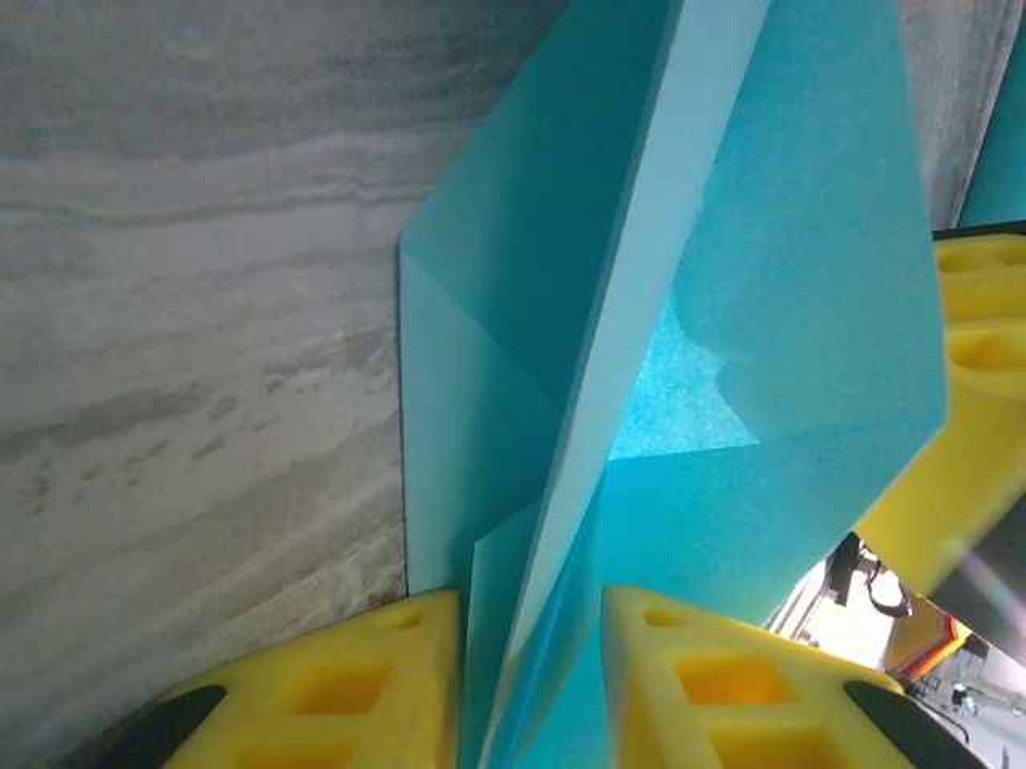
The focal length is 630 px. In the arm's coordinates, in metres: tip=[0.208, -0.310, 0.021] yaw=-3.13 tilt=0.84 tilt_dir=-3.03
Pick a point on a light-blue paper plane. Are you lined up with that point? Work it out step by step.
Light-blue paper plane: pixel (670, 348)
Going straight down, the gripper lands at: (529, 621)
Error right in the picture ≈ 0.013 m
Error up in the picture ≈ 0.042 m
Picture right, in the arm's axes = (cos(yaw), sin(yaw)) = (cos(-3.13), sin(-3.13)) = (-1.000, -0.012)
Picture up, in the arm's axes = (-sin(yaw), cos(yaw)) = (0.012, -1.000)
Move = error right * picture right + error up * picture up = 0.013 * (-1.000, -0.012) + 0.042 * (0.012, -1.000) = (-0.012, -0.042) m
Goal = tip + move = (0.208, -0.310) + (-0.012, -0.042) = (0.196, -0.352) m
Length of the move = sqrt((-0.012)^2 + (-0.042)^2) = 0.044 m
Lined up (within 0.02 m)? 0.044 >= 0.02, so no
